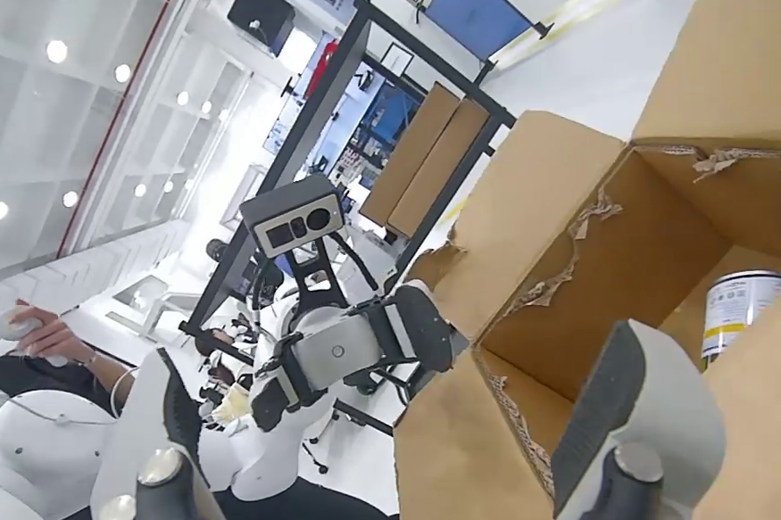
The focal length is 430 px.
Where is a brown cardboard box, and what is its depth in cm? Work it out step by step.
Position in the image: (440, 103)
Edge pixels: (369, 219), (448, 90)
Apparent size = √((448 - 369)² + (219 - 90)²) = 151 px
Real size ≈ 30.1 cm
Distance = focal length × real size / apparent size = 430 × 30.1 / 151 = 85.7 cm
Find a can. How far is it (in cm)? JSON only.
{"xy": [738, 296], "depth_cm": 30.4}
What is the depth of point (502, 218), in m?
0.450
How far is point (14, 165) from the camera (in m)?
3.739
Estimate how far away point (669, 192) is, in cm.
39.8
